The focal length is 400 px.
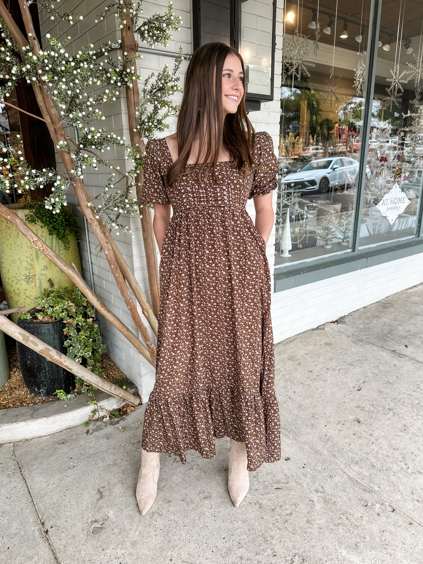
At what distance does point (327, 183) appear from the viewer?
3.58 m

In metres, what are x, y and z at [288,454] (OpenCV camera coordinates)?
(0.39, 0.89, 2.03)

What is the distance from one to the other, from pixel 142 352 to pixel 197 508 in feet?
2.77

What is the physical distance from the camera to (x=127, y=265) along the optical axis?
6.88 ft

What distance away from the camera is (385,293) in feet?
14.1

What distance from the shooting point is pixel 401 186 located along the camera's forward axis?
4430 millimetres

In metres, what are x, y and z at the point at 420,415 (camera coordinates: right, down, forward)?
(1.25, 0.80, 2.36)

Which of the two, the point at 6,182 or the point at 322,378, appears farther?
the point at 322,378

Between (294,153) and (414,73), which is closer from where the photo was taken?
(294,153)

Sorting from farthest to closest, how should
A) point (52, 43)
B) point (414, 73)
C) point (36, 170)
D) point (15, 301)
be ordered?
point (414, 73), point (15, 301), point (36, 170), point (52, 43)

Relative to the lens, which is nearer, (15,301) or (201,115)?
(201,115)

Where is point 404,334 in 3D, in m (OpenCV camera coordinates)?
(1.68, 0.46, 3.44)

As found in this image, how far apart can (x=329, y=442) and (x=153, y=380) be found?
1.08 m

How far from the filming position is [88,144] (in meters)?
1.78

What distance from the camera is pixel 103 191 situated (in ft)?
7.82

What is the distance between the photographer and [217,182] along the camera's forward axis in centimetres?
151

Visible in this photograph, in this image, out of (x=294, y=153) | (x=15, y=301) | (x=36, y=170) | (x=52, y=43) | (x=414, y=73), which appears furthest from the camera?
(x=414, y=73)

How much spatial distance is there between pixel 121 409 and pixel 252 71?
2.13m

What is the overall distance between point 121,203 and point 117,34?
0.84 meters

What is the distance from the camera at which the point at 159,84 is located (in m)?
1.90

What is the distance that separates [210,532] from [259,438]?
1.35ft

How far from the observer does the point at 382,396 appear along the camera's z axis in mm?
2545

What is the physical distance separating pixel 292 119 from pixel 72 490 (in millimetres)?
2956
